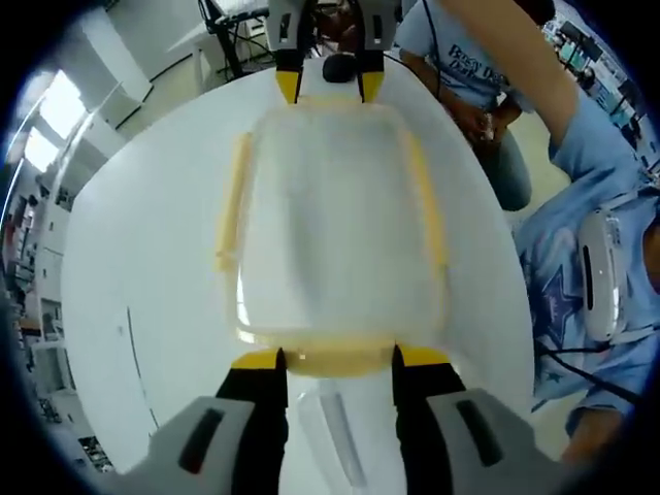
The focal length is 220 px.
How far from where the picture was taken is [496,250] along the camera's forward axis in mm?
216

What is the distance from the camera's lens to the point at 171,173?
28.8cm

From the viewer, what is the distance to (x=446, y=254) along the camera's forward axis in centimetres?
22.0

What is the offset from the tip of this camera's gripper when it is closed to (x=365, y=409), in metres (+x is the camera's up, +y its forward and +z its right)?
(-0.123, 0.058, 0.035)

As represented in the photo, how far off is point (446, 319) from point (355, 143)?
0.232 metres

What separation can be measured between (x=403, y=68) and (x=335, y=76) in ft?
0.519

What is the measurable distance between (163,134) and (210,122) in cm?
15.9

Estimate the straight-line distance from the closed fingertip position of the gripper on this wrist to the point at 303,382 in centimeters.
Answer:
12.0

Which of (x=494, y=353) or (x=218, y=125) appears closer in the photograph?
(x=494, y=353)

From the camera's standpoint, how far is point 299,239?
22.2 centimetres

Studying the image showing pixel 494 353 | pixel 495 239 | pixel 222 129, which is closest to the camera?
pixel 494 353

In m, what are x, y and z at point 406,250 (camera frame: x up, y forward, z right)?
(-0.004, 0.218, 0.074)

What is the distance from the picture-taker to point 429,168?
9.85 inches

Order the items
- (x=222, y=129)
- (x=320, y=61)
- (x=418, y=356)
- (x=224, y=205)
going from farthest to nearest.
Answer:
1. (x=320, y=61)
2. (x=222, y=129)
3. (x=224, y=205)
4. (x=418, y=356)

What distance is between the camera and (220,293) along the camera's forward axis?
227 mm

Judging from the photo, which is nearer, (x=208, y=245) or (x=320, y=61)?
(x=208, y=245)

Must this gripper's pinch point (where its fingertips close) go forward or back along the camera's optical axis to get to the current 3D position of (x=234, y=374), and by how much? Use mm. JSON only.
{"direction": "back", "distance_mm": 50}

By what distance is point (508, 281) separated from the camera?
20.5 centimetres

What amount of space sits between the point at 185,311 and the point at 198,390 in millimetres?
107

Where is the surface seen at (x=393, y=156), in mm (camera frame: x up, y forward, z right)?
(111, 247, 72)

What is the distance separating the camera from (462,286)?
0.687ft

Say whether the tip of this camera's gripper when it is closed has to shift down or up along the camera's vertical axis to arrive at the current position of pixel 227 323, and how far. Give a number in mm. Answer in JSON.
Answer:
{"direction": "down", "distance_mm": 37}

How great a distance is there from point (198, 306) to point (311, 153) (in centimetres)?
23.8

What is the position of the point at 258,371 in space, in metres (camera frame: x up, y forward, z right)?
(-0.055, 0.080, -0.034)

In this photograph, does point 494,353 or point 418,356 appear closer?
point 418,356

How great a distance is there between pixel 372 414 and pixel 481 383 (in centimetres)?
13.3

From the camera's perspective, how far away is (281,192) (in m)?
0.237
